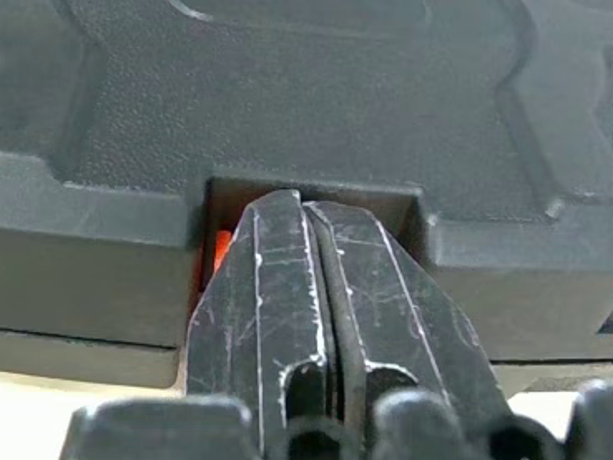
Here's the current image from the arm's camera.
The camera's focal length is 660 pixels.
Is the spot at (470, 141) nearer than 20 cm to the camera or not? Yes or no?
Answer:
Yes.
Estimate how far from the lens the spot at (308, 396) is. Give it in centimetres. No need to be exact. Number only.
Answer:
6
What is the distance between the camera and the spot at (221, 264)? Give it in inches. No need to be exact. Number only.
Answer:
3
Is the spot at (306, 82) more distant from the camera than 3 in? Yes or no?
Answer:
Yes.
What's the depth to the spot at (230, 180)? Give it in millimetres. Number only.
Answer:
103
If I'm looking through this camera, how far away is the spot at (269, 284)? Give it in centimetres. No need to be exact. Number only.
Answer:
7
